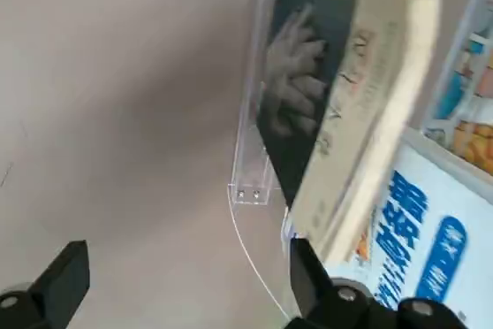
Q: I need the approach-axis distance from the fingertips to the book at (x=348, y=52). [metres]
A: I'd say 0.057 m.
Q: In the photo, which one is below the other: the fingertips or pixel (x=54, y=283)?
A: In the photo, pixel (x=54, y=283) is below the fingertips.
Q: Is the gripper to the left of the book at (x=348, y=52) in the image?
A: yep
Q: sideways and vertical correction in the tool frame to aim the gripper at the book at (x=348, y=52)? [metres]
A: It's 0.089 m to the right and 0.089 m up in the gripper's frame.
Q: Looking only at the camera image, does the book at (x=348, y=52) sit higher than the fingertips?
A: Yep.
